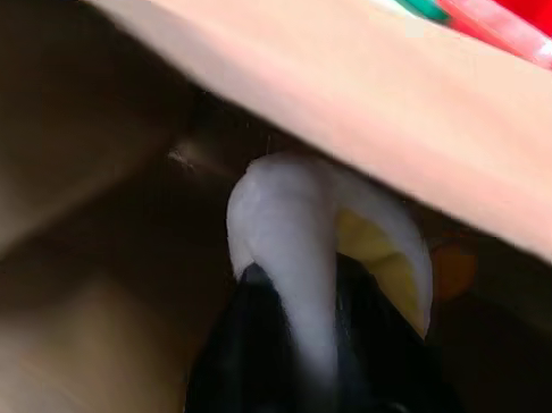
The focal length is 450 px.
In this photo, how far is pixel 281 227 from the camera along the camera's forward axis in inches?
3.15

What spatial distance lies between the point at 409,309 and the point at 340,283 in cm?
3.0

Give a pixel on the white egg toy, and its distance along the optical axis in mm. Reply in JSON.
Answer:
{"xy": [318, 243], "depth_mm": 79}

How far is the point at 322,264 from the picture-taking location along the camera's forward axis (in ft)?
0.249

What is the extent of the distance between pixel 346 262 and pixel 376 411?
2.6 cm

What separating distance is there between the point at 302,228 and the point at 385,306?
0.065ft

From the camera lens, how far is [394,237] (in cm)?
10.1

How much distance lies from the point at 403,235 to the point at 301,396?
5.0cm

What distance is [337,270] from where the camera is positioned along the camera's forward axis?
77mm

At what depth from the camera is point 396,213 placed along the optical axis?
104 millimetres

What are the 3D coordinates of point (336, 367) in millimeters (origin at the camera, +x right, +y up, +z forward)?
(9, -24, 66)

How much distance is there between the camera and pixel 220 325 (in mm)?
68

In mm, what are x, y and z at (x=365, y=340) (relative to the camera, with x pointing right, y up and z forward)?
(13, -19, 65)

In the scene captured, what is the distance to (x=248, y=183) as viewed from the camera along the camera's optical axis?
9.1cm

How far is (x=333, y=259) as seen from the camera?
7.9 centimetres
